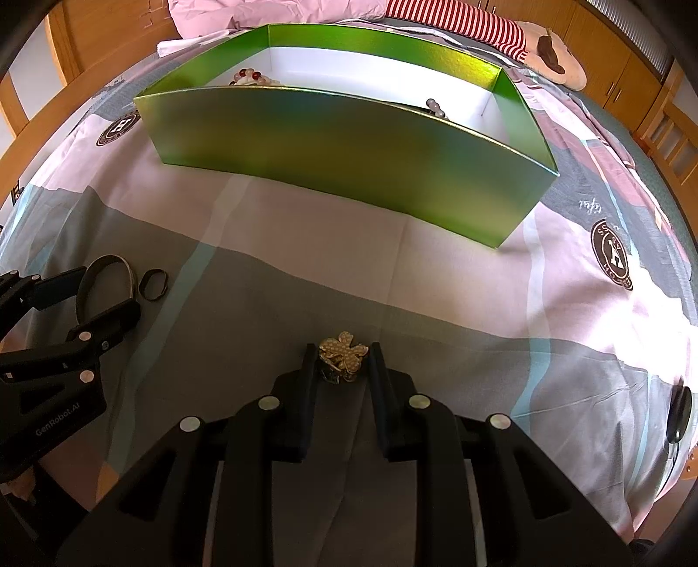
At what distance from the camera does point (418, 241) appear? Roughly 154 millimetres.
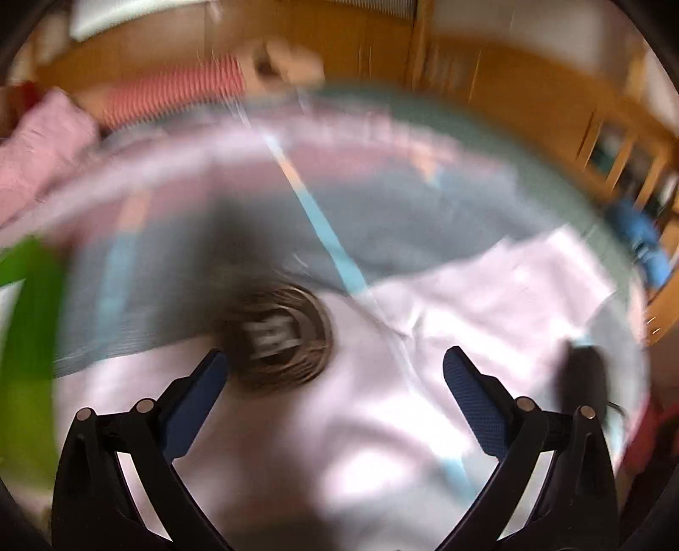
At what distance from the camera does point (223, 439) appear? Roughly 108 millimetres.
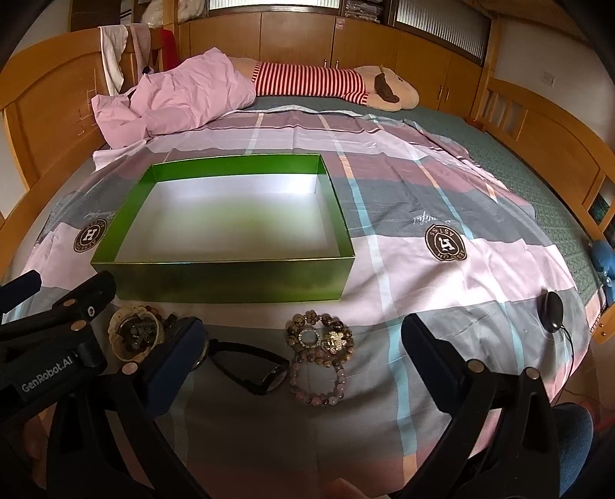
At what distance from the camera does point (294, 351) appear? Roughly 216 millimetres.
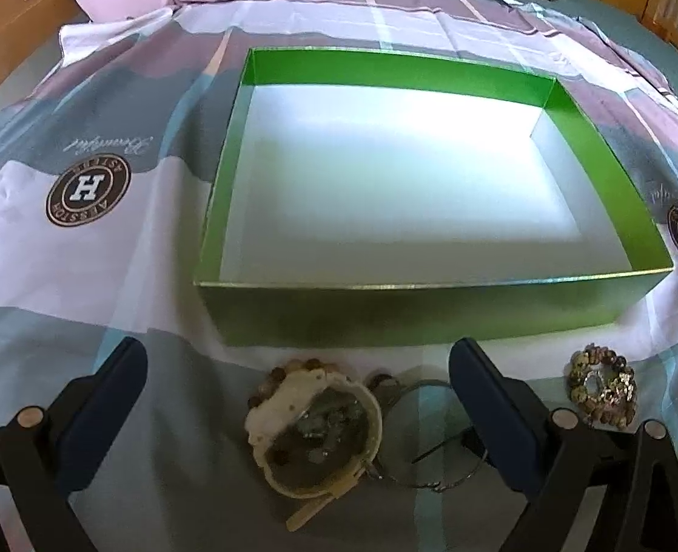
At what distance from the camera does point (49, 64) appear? Roughly 361 millimetres.
